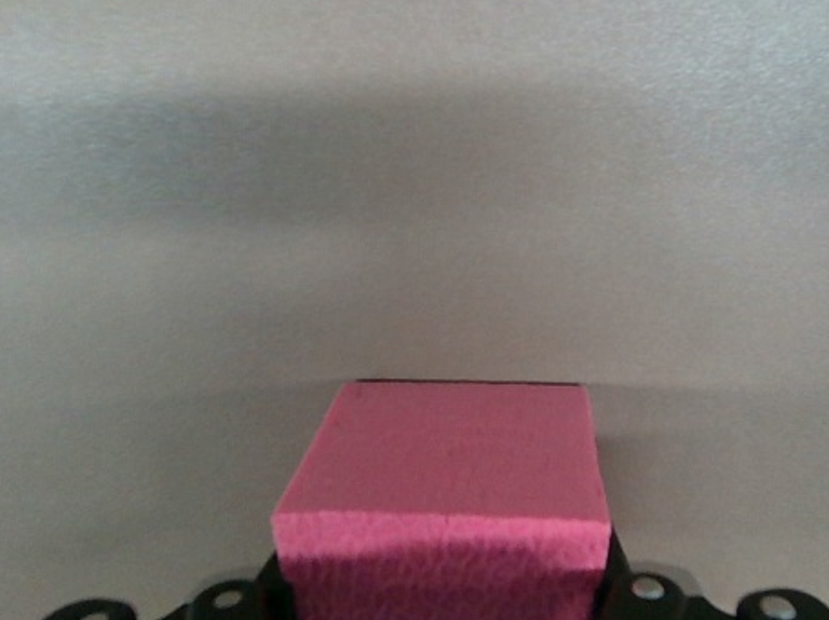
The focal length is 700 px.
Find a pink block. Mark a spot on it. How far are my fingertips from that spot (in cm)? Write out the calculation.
Where the fingertips would meet: pixel (457, 521), depth ≈ 16.4 cm
Pink block: pixel (445, 526), depth ≈ 11.9 cm
Ahead = object depth - fingertip depth = 11.9 - 16.4 = -4.5 cm
Right of the fingertips ≈ 0.1 cm
Down from the fingertips ≈ -1.5 cm
Straight-line distance = √(ahead² + right² + down²) = √((-4.5)² + 0.1² + (-1.5)²) = 4.7 cm
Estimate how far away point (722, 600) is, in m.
0.185
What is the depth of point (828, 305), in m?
0.165
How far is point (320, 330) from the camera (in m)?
0.170
